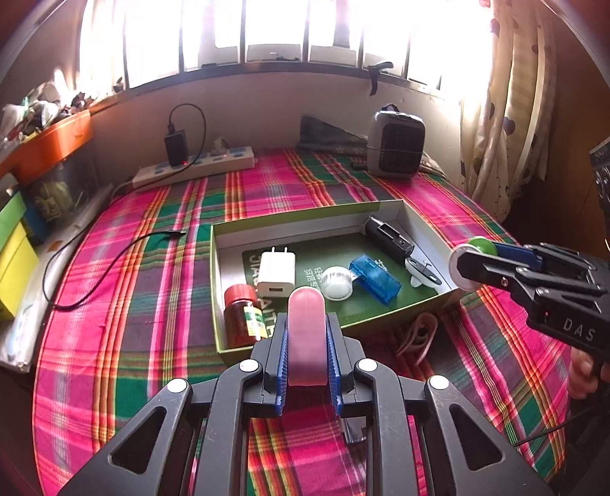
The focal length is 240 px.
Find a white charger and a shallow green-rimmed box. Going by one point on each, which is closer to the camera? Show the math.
White charger: pixel (276, 271), depth ≈ 20.9 cm
Shallow green-rimmed box: pixel (233, 242), depth ≈ 25.3 cm
Comparison: 20.9 < 25.3
Closer to the camera: white charger
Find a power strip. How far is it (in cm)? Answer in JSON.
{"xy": [236, 159], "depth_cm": 40.4}
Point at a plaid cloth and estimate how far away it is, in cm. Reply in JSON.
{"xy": [143, 331], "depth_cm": 17.5}
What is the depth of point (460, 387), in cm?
14.8
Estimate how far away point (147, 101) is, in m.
0.344
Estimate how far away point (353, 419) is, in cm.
13.0
